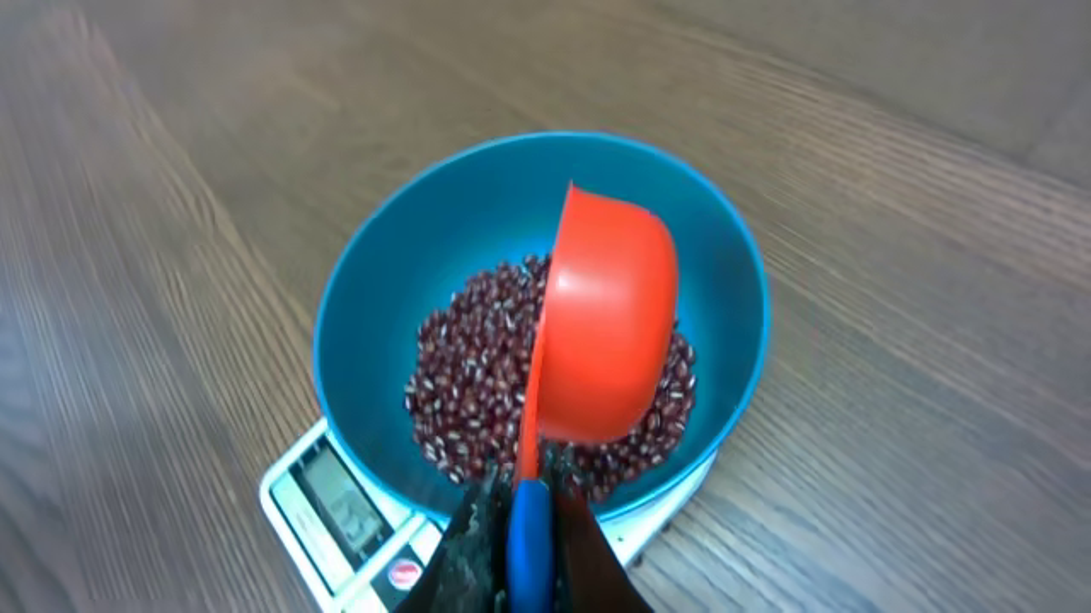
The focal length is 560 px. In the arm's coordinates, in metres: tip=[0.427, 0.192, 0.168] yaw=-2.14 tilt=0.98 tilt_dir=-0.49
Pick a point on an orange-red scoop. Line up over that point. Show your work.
Orange-red scoop: pixel (600, 324)
Where the gripper would land: (589, 589)
Offset right in the image: about 0.012 m
Offset up in the image: about 0.035 m
Image right, in the arm's axes = (cos(yaw), sin(yaw)) = (cos(-2.14), sin(-2.14)) = (-0.539, -0.842)
Image up, in the arm's axes = (-sin(yaw), cos(yaw)) = (0.842, -0.539)
Move = offset right * image right + offset up * image up = 0.012 * (-0.539, -0.842) + 0.035 * (0.842, -0.539) = (0.023, -0.029) m
Target = tip + move = (0.427, 0.192) + (0.023, -0.029) = (0.450, 0.163) m
Distance to move = sqrt(0.023^2 + (-0.029)^2) = 0.037 m
Lined up before the move (within 0.02 m)? 0.037 >= 0.02, so no
